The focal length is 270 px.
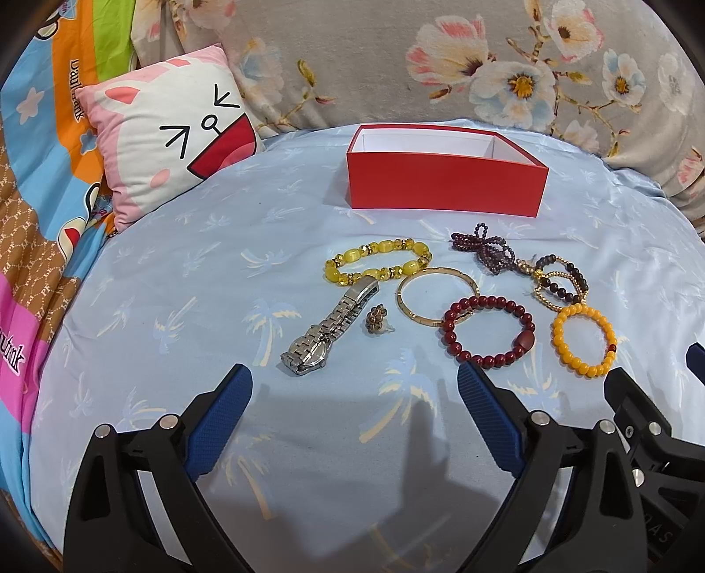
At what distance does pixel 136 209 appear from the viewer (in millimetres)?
360

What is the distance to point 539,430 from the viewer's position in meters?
0.059

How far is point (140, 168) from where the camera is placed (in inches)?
13.11

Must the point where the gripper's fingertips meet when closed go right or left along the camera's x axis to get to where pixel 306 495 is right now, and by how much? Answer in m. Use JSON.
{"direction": "left", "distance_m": 0.022}

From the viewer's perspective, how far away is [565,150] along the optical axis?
44.8 cm

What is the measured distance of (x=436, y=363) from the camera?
0.150 metres

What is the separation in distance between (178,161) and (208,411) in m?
0.492

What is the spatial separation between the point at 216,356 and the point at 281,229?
6.14 inches

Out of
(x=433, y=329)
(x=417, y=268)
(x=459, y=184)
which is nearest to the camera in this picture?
(x=433, y=329)

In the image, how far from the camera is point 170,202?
0.407 meters

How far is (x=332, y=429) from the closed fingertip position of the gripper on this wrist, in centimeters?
4.1

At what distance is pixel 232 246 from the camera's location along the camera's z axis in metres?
0.260

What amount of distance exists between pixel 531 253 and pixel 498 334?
112 mm

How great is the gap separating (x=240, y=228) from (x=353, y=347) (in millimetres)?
205

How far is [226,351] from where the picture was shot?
165 millimetres

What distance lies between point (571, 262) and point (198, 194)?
551 millimetres

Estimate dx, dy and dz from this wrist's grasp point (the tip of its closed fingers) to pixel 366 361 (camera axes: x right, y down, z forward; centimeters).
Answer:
(0.8, 1.0, 2.6)

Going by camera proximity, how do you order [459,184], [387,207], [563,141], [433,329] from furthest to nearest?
[563,141]
[387,207]
[459,184]
[433,329]

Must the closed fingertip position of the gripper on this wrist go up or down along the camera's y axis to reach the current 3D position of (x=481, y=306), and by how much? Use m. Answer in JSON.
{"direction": "up", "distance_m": 0.020}

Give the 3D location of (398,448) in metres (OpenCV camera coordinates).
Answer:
(0.023, 0.081, 0.116)

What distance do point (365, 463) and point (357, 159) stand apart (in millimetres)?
260

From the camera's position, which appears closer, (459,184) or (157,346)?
(157,346)

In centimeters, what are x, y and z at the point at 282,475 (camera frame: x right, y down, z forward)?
(-3.5, 9.4, 10.7)

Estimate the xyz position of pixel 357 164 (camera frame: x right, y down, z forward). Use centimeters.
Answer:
(0.5, -12.6, 26.1)

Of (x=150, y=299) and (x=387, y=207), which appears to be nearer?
(x=150, y=299)

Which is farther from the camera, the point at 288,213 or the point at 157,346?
the point at 288,213

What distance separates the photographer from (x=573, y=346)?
140 mm
